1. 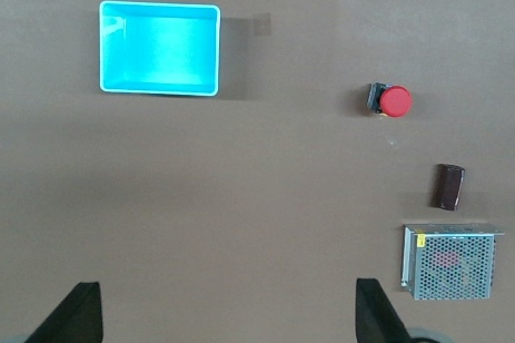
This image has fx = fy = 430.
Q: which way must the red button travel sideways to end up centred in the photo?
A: left
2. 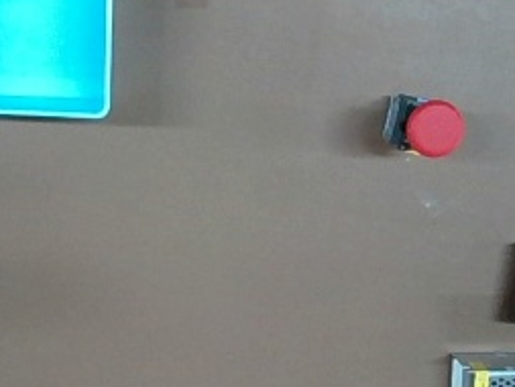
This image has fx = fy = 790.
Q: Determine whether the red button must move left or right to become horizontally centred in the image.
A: left
